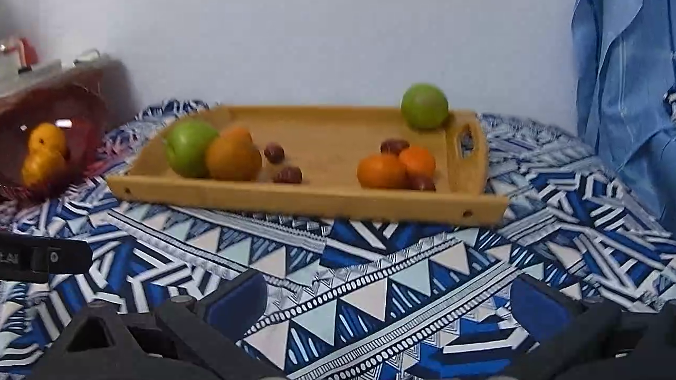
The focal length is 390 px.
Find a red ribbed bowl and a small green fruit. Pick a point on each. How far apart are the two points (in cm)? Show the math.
Red ribbed bowl: at (78, 110), depth ≈ 44.1 cm
Small green fruit: at (425, 106), depth ≈ 46.6 cm
Offset in the image plane ≈ 50.2 cm
Depth offset = 46.6 - 44.1 = 2.5 cm
Distance = √(offset in the image plane² + depth offset²) = √(50.2² + 2.5²) = 50.3 cm
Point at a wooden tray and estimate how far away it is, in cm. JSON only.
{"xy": [325, 139], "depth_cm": 46.1}
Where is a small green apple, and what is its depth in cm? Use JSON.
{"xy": [187, 139], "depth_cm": 33.3}
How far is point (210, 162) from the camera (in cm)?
31.6
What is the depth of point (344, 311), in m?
0.229
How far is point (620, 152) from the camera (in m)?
0.540
